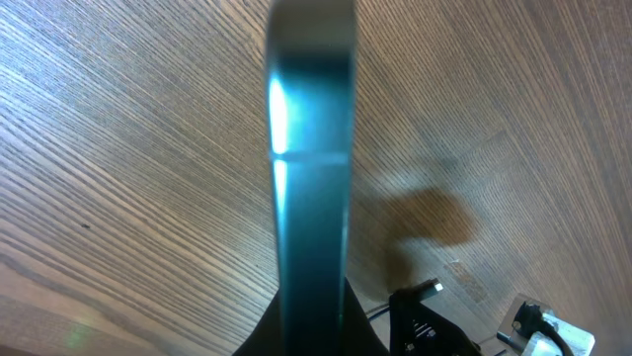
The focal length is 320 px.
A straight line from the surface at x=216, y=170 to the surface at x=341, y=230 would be 7.3 inches long.
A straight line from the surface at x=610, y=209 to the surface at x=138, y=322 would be 17.9 inches long.
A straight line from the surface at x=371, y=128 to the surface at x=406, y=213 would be 3.4 inches long.
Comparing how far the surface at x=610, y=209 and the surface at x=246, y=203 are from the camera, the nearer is the surface at x=246, y=203.
